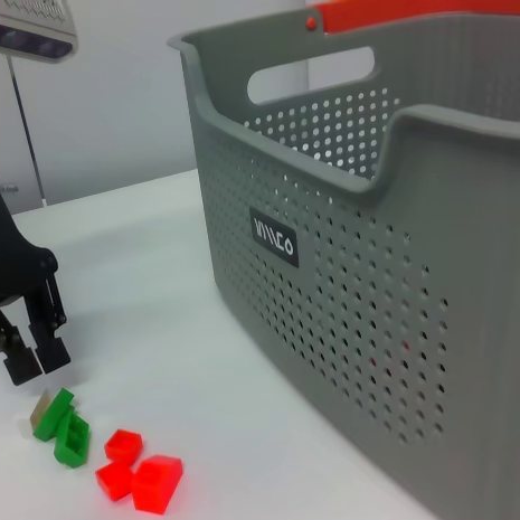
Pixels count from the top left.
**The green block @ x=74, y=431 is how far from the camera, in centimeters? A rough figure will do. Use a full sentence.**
The green block @ x=74, y=431 has a depth from the camera of 40 cm.

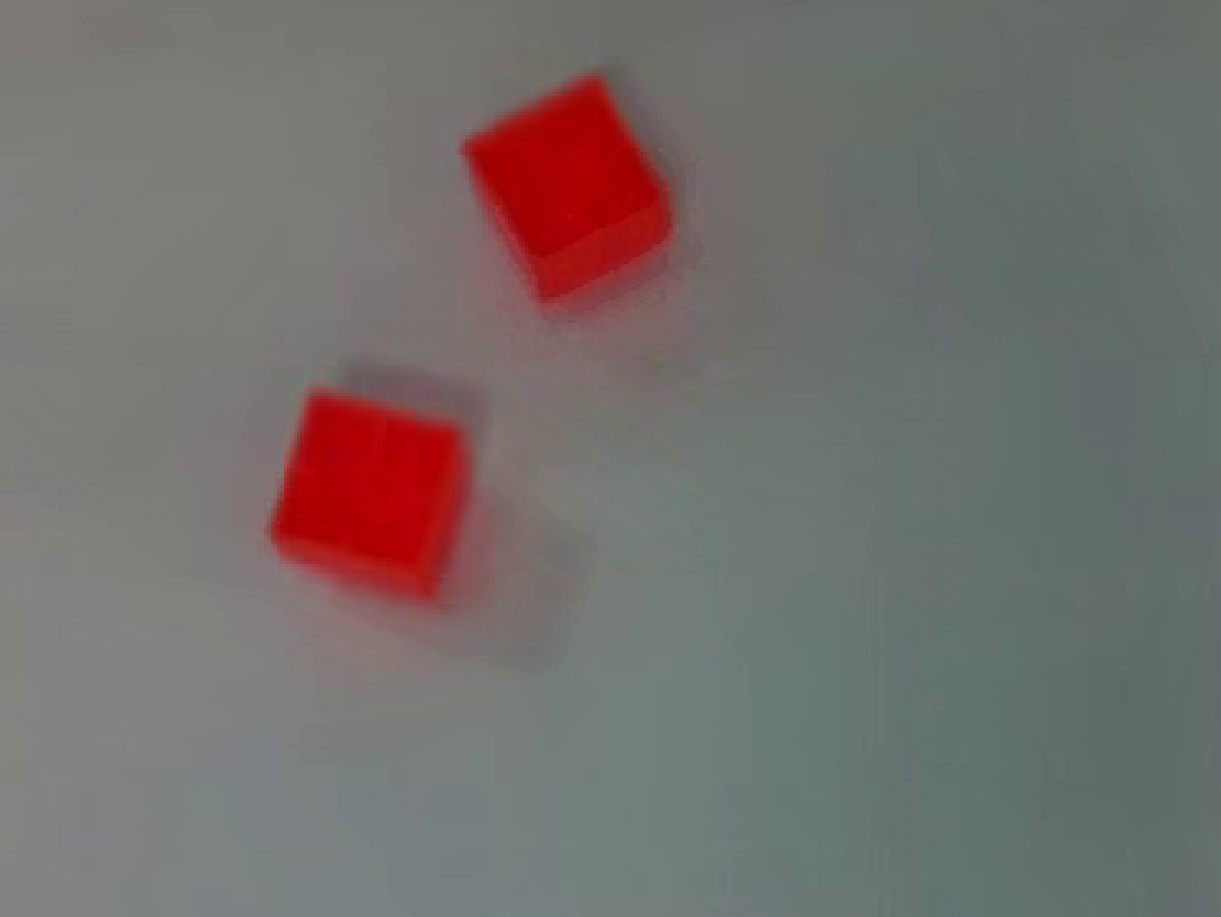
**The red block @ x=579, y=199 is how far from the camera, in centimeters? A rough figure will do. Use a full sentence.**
The red block @ x=579, y=199 has a depth from the camera of 21 cm.

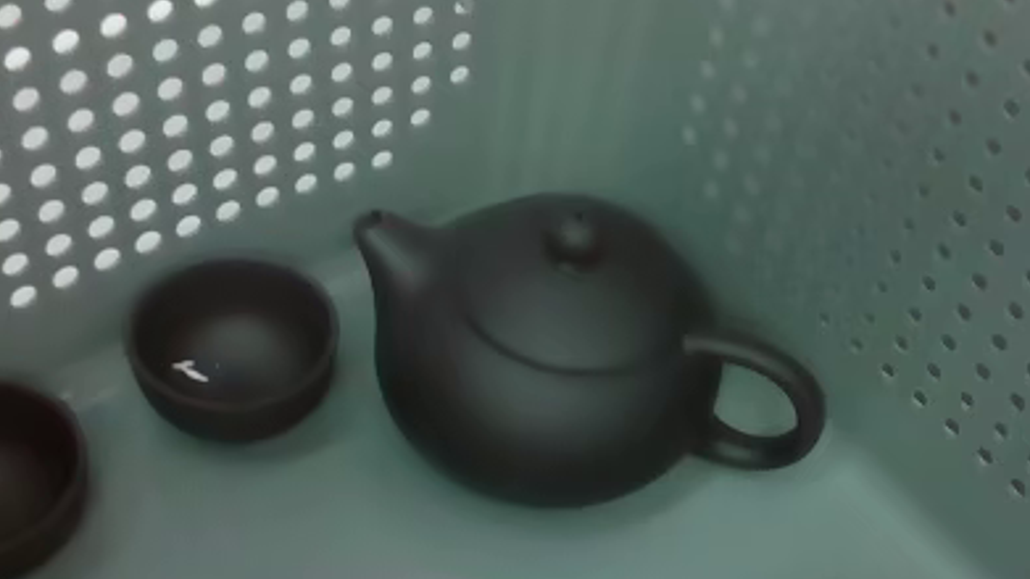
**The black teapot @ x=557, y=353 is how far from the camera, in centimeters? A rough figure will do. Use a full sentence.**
The black teapot @ x=557, y=353 has a depth from the camera of 34 cm.

